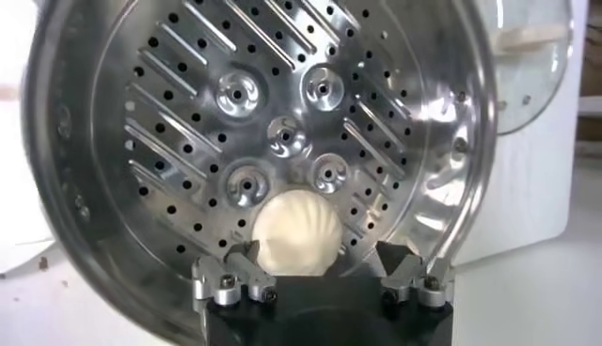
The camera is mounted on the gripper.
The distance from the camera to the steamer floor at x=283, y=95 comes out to 10.1 inches.
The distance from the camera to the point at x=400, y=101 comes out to 11.3 inches.
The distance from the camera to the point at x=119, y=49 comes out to 8.1 inches.
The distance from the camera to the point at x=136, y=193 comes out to 9.1 inches.
